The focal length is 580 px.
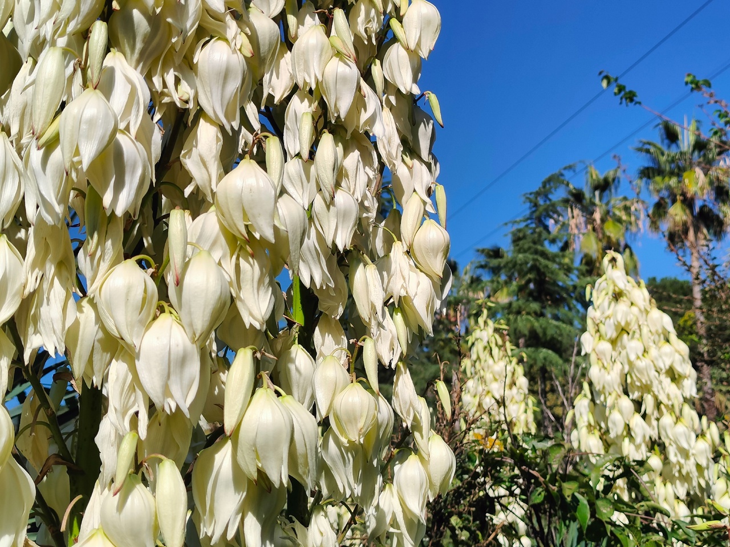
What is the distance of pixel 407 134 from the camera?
69 cm

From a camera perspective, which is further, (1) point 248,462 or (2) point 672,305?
(2) point 672,305

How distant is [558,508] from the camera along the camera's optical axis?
1279 mm

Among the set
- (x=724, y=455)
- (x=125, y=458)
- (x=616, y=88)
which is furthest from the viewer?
(x=616, y=88)

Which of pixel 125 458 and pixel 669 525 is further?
pixel 669 525

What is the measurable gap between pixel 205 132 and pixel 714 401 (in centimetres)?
572

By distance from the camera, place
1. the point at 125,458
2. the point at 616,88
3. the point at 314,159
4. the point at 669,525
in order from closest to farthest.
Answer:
the point at 125,458
the point at 314,159
the point at 669,525
the point at 616,88

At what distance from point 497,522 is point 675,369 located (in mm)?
861

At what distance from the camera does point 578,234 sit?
36.4ft

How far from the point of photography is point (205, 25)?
20.4 inches

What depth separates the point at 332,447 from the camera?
59 centimetres

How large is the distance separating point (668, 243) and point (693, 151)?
7788 millimetres

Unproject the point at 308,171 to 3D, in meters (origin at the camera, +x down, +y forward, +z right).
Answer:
(-0.11, 0.63, -0.06)

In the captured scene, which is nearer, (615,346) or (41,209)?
(41,209)

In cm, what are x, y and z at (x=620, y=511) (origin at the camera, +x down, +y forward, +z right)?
(50, 120, 53)

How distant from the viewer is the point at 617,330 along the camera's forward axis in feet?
6.99

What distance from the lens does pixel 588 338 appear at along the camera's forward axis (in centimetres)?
221

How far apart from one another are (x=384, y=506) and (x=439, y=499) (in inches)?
30.7

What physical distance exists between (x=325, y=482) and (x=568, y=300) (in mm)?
11484

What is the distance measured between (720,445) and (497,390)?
1562 mm

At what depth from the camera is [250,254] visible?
50 cm

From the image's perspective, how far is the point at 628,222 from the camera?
10641 millimetres

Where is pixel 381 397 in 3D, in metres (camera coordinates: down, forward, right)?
(0.14, 0.63, 0.02)
